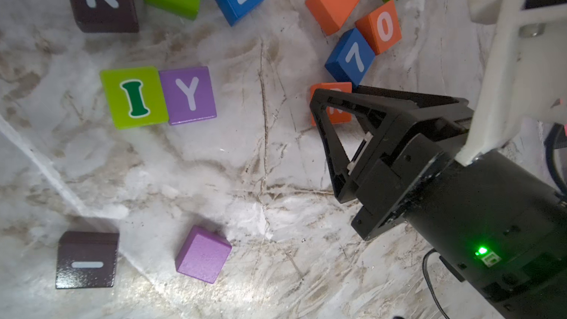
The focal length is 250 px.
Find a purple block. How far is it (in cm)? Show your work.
Location: (186, 83)
Edges: (165, 99), (212, 89)
Span in the image = sqrt((212 - 165)^2 + (99 - 89)^2) = 48 px
Actual span: about 2.8 cm
Distance = focal length * actual span / span in the image = 250 * 2.8 / 48 = 14.6 cm
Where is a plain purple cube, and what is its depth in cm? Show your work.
Location: (206, 249)
Edges: (192, 277), (213, 234)
Span in the image = sqrt((213 - 192)^2 + (277 - 234)^2) = 48 px
Actual span: about 3.2 cm
Distance = focal length * actual span / span in the image = 250 * 3.2 / 48 = 16.7 cm
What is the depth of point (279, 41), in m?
0.184
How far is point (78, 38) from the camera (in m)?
0.138
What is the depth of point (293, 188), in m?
0.215
